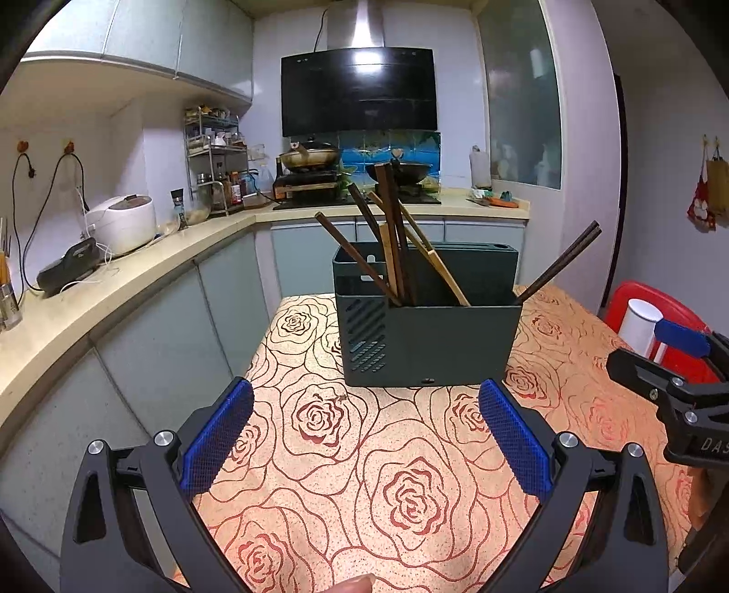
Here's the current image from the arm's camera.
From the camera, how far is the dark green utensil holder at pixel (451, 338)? Approx. 11.8 in
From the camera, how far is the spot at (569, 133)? Approx. 24.8 in
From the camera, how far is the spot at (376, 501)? Approx. 8.0 in
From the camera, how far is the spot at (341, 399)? Approx. 12.7 in
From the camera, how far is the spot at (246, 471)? Approx. 8.9 in
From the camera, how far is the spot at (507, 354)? Approx. 12.1 in
